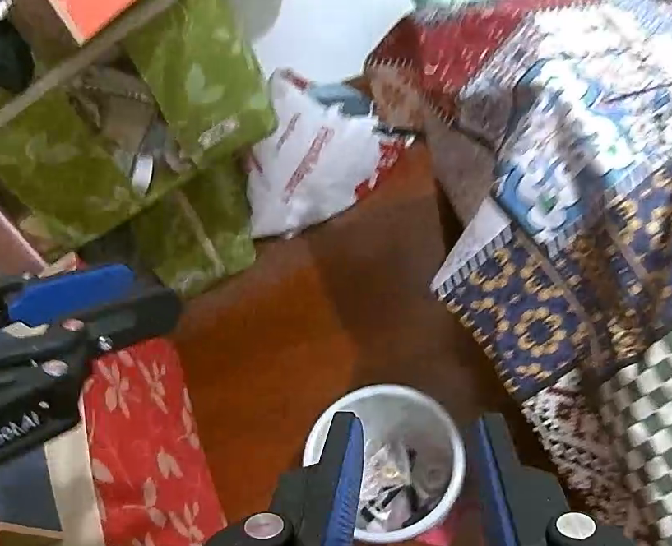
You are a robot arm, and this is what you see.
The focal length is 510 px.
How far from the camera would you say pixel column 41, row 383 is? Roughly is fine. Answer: 0.11 m
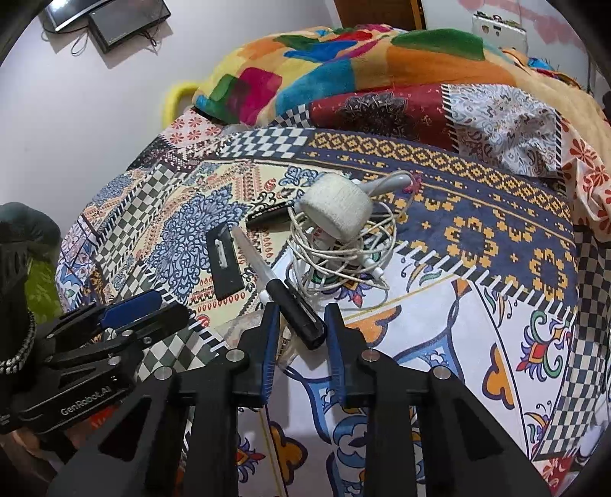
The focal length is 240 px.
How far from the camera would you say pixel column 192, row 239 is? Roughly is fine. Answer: 0.22 m
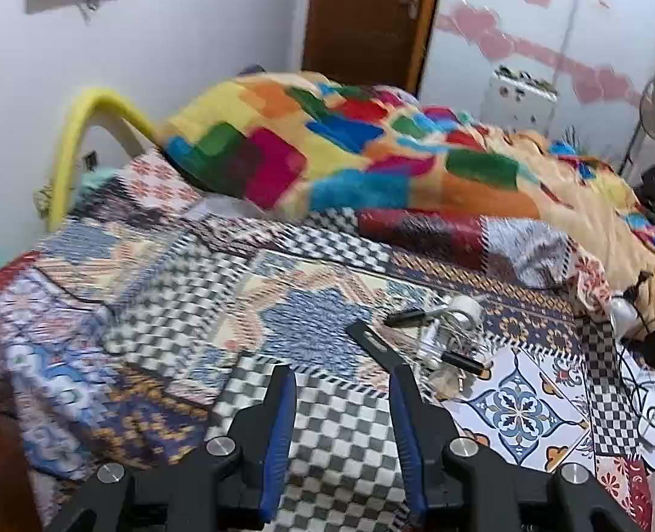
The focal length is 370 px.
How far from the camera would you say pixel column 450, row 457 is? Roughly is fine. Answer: 0.07 m
